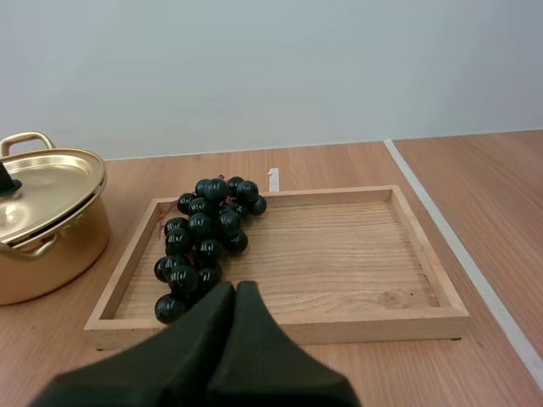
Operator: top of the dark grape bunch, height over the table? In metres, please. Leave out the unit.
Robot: 0.066
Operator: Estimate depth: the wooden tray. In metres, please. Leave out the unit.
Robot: 0.276
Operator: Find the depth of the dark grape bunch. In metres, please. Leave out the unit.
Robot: 0.254
